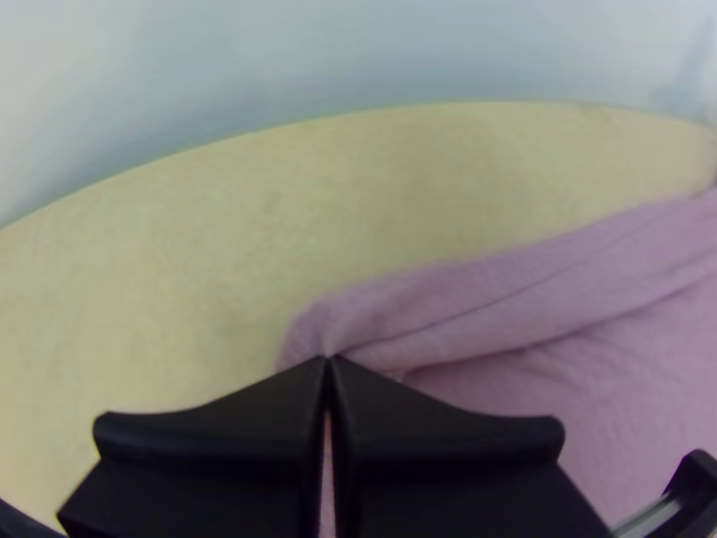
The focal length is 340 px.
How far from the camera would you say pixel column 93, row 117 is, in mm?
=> about 177mm
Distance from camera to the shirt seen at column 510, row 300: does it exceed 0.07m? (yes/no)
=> yes
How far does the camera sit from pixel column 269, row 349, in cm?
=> about 14.7cm
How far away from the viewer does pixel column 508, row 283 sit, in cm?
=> about 15.1cm
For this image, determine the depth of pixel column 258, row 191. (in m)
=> about 0.191m
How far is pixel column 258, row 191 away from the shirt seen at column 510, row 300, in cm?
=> about 14.8cm
